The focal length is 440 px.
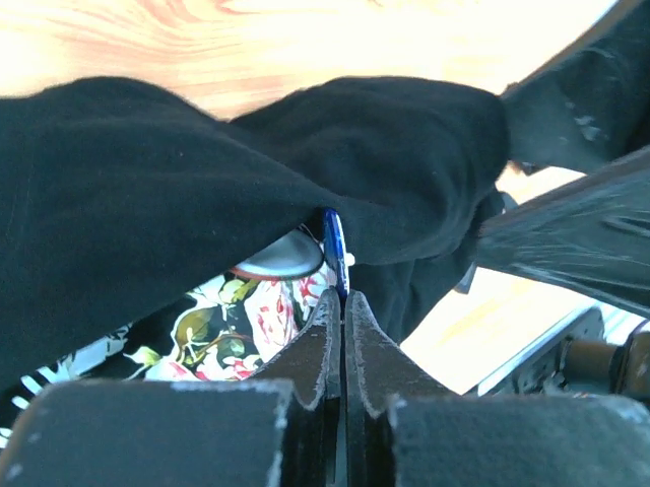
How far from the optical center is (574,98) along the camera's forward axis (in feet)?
0.57

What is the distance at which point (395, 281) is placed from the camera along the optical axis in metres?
0.32

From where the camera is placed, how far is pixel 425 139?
0.17 metres

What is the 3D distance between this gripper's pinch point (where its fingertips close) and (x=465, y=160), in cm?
8.2

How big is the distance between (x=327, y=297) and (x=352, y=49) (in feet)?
0.94

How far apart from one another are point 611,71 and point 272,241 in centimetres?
14.9

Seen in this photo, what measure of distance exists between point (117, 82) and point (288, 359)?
0.22 meters

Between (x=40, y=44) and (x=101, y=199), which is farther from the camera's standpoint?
(x=40, y=44)

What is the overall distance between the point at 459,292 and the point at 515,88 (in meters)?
0.27

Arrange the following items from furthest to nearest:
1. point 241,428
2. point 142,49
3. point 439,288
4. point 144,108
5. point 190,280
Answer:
point 439,288 > point 142,49 > point 144,108 > point 190,280 > point 241,428

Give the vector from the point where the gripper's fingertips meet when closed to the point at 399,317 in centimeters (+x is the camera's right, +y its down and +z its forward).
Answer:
(5.0, 3.7, 18.0)

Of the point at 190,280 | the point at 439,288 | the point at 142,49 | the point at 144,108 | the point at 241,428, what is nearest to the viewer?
the point at 241,428

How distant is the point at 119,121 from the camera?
0.21 metres

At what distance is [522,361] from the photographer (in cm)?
46.7

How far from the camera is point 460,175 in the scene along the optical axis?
18.0cm

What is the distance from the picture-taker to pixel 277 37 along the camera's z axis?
32.1 centimetres

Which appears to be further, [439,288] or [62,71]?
[439,288]

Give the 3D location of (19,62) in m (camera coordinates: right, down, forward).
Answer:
(-0.160, -0.095, 0.238)

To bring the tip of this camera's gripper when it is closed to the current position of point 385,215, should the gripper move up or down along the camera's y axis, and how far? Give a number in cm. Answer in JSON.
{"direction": "up", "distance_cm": 2.9}

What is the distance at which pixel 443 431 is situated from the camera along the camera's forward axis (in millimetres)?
31

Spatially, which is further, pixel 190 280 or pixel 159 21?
pixel 159 21

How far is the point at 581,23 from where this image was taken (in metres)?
0.57

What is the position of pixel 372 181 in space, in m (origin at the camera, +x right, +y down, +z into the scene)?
(0.019, -0.025, 0.177)

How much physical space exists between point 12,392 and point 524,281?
0.46 meters

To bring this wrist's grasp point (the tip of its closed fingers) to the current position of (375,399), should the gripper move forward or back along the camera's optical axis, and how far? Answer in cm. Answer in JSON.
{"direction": "back", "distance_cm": 8.5}

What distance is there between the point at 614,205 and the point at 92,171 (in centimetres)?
19.1

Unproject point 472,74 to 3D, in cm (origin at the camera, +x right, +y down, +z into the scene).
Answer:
(15.0, -17.2, 43.8)
